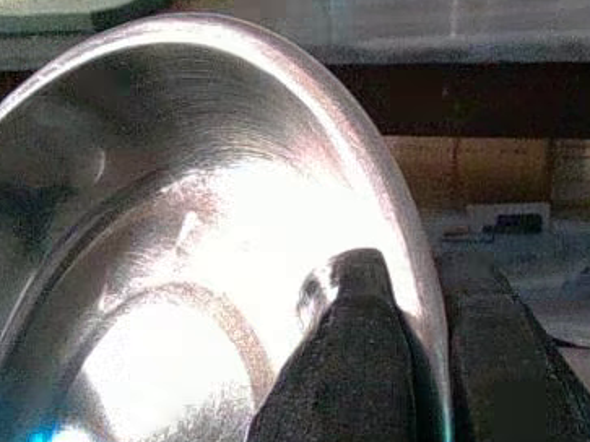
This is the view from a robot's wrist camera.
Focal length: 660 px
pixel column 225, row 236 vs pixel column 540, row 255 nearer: pixel column 225, row 236
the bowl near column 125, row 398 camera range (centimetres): 15.4
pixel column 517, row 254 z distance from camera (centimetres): 102.2
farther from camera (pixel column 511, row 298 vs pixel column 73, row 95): pixel column 73, row 95
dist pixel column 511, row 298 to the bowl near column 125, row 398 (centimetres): 10.5
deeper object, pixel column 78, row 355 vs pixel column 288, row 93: pixel column 78, row 355
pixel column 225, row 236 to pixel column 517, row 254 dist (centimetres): 95.3
